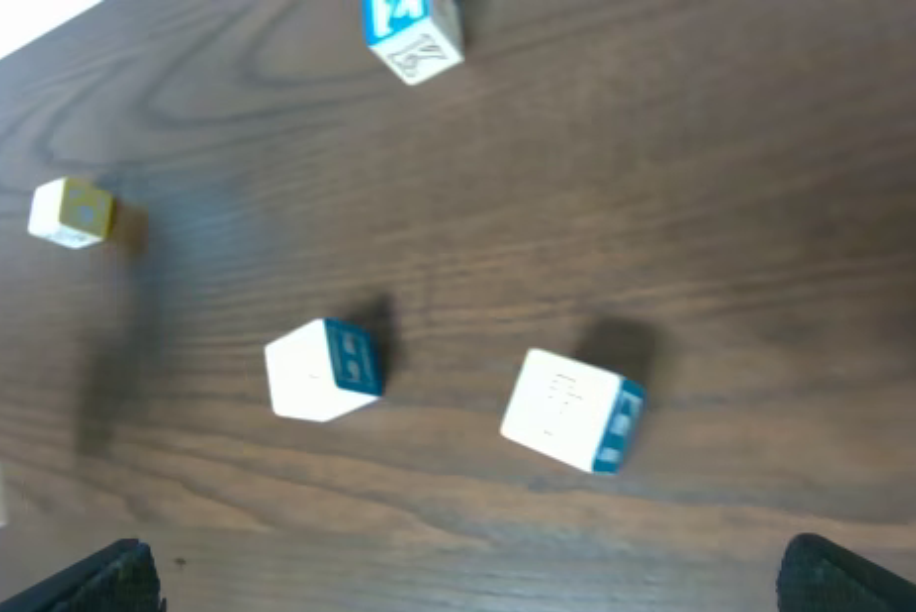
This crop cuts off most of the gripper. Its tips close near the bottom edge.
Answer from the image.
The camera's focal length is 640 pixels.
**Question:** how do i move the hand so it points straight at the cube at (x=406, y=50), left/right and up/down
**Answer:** 2.3cm to the left / 7.5cm up

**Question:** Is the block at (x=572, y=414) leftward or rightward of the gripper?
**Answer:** right

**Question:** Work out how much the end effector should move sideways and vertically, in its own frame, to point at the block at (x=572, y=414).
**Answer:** 3.3cm to the right / 2.4cm down

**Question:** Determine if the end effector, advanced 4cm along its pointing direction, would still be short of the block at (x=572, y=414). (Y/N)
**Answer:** Y

